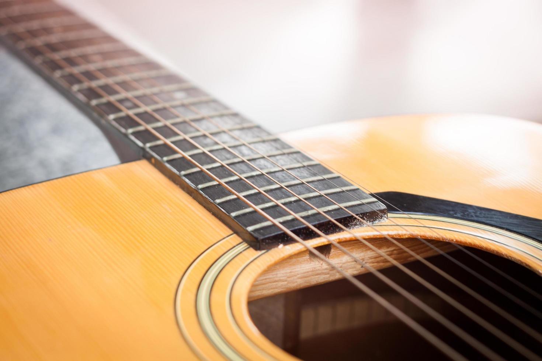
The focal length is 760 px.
<question>Which object has the greater depth, the fret located at (295, 198) or point (448, 127)? Answer in JSON.</question>
<answer>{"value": "point (448, 127)"}</answer>
<question>Work out how far point (331, 244) is from the camera's viewpoint. (in mm) Answer in JSON.</question>
<answer>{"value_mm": 282}</answer>
<question>How far is point (411, 179) from where the picture was taken? (in mm) Answer in JSON.</question>
<answer>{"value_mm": 320}</answer>
<question>How far back from the lens is point (217, 197)? (in mm) Answer in JSON.</question>
<answer>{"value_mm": 296}</answer>
<question>Can you estimate how far the fret located at (295, 198) is from point (331, 244)? (in mm) Answer in JSON.</question>
<answer>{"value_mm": 26}</answer>
<question>Work out how far point (411, 179) is from point (217, 197). (in mm) Answer in JSON.</question>
<answer>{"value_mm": 84}</answer>
